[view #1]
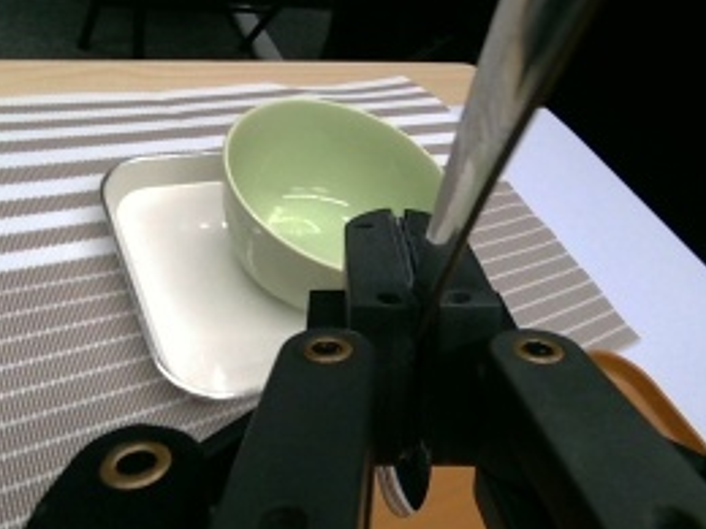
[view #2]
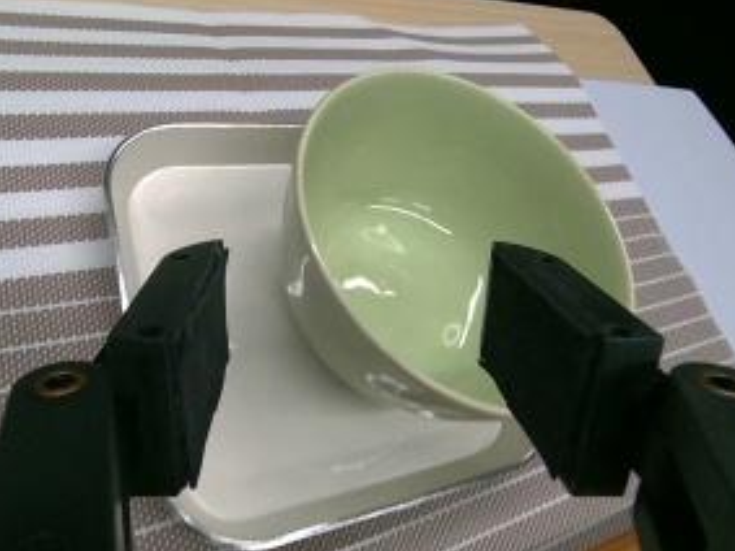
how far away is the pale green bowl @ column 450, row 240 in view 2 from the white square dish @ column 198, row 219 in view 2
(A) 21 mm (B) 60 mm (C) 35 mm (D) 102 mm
D
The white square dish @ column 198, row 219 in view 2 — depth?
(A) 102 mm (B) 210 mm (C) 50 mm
B
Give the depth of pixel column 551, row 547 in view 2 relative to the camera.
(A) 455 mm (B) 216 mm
B
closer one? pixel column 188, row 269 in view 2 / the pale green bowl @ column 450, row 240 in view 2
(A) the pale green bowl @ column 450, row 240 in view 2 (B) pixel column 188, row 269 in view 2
B
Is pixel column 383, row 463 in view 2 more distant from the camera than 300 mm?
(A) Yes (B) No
B
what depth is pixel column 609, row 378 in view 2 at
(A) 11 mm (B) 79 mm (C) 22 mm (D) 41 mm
B
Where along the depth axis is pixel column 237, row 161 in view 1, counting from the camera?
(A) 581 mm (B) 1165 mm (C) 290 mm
C
